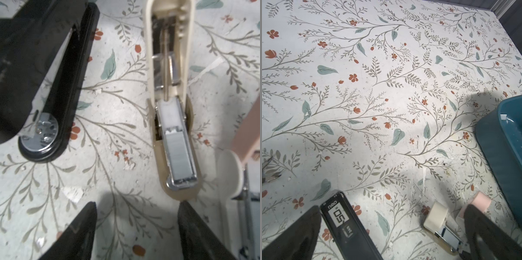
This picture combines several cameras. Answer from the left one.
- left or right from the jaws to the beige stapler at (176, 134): right
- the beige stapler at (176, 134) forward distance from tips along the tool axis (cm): 2
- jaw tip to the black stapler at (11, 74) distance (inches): 4
